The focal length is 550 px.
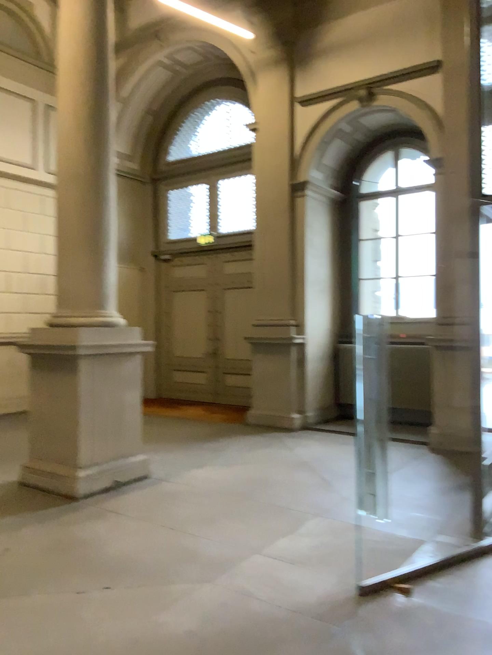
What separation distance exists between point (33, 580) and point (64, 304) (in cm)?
248

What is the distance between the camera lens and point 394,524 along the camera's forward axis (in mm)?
3945

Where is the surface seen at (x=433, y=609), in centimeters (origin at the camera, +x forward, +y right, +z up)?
(284, 96, -146)

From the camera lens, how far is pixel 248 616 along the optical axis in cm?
277

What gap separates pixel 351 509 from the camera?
4359mm

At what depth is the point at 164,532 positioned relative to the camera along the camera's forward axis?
12.6ft

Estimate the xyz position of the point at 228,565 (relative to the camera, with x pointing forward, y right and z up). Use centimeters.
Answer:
(332, -11, -145)

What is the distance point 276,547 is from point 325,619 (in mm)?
861

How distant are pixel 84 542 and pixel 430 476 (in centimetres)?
305

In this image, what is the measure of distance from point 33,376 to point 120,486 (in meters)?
1.27

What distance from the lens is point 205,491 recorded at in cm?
470

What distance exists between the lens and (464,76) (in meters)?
3.76

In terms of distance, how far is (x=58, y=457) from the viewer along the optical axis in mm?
4781

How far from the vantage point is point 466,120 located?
3754 millimetres

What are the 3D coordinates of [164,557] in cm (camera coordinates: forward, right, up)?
(343, -52, -145)

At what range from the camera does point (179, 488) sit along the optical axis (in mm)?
4781
